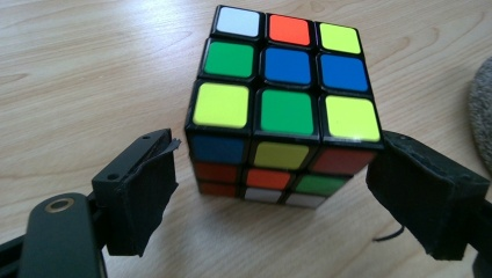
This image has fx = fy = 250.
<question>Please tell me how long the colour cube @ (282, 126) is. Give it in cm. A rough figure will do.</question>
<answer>7 cm or so.</answer>
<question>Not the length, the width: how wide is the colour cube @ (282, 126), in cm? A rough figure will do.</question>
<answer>Best guess: 5 cm.</answer>
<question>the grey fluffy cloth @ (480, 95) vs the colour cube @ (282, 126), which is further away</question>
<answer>The grey fluffy cloth lies farther out.</answer>
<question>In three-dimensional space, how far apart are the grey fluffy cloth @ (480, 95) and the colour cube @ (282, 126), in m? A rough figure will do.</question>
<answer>It comes to 0.15 m.</answer>
